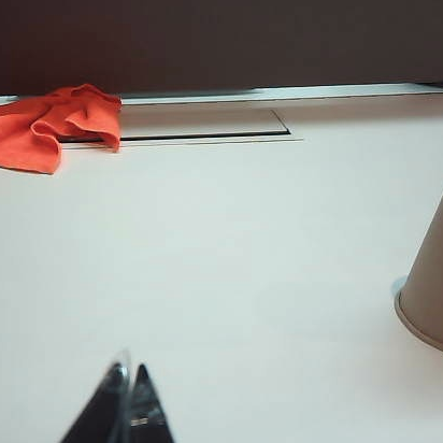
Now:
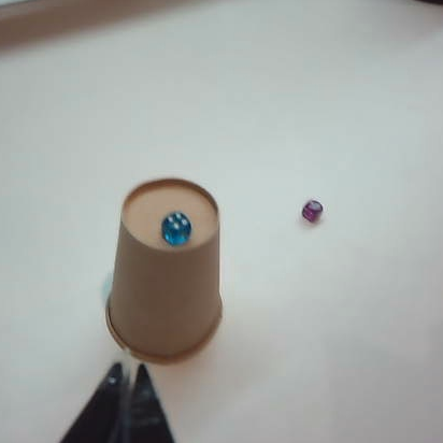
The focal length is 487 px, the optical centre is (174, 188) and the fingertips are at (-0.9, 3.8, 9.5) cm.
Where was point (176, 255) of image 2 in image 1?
out of view
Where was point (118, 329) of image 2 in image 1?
[409, 312]
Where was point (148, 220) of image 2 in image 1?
out of view
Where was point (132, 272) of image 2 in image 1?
out of view
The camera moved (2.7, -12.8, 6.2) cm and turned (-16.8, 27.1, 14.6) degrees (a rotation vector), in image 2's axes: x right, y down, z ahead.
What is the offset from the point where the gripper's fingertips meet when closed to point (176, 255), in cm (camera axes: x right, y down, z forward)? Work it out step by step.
Match in image 1: out of view, so can't triangulate
Depth by eye ~ 24.7 cm
Right of the camera = (x - centre x) * depth / focal length = (176 - 174) * 24.7 / 487 = 0.1 cm
Down from the camera = (y - centre y) * depth / focal length = (255 - 188) * 24.7 / 487 = 3.4 cm
From the fingertips = (right, down, depth) - fingertips = (0.1, 3.4, 24.7) - (-0.9, 3.8, 9.5) = (1.0, -0.4, 15.2) cm
Between the fingers? no
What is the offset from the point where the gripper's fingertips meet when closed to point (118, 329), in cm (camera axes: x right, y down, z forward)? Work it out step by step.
Match in image 1: (409, 312)
Lens distortion: small
With the camera's turn undone = (409, 312) rotated by (16.8, -27.1, -14.6) degrees = (165, 133)
Shift in y = 133 - 329 = -196 px
Pixels from centre = 133 - 188 = -55 px
Depth = (focal length * move down - pixels from centre * move ahead) / shift = (487 * (-12.8) - (-55) * 6.2) / (-196) = (-6233.6 - (-341)) / (-196) = -5892.6 / (-196) = 30.1 cm
Right of the camera = (x - centre x) * depth / focal length = (118 - 174) * 30.1 / 487 = -3.5 cm
Down from the camera = (y - centre y) * depth / focal length = (329 - 188) * 30.1 / 487 = 8.7 cm
From the fingertips = (right, down, depth) - fingertips = (-3.5, 8.7, 30.1) - (-0.9, 3.8, 9.5) = (-2.6, 4.9, 20.6) cm
Between the fingers? no
